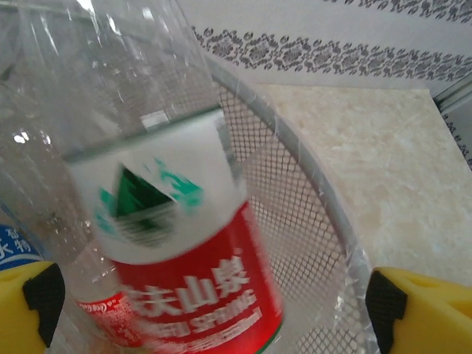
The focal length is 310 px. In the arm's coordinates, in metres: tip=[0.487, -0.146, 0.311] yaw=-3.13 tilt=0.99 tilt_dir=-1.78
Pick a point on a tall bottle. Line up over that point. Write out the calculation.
Tall bottle: pixel (199, 294)
Where the gripper would land: (199, 286)
Error right in the image ≈ 0.001 m
Error up in the image ≈ -0.002 m
Image right, in the arm's axes = (cos(yaw), sin(yaw)) = (cos(-3.13), sin(-3.13)) = (-1.000, -0.012)
Image up, in the arm's axes = (-sin(yaw), cos(yaw)) = (0.012, -1.000)
Move = error right × image right + error up × image up = 0.001 × (-1.000, -0.012) + (-0.002) × (0.012, -1.000) = (-0.001, 0.002) m
Goal = tip + move = (0.487, -0.146) + (-0.001, 0.002) = (0.486, -0.144) m
Length of the move = √((-0.001)² + 0.002²) = 0.002 m
Lined up already (within 0.02 m)? 0.002 < 0.02, so yes
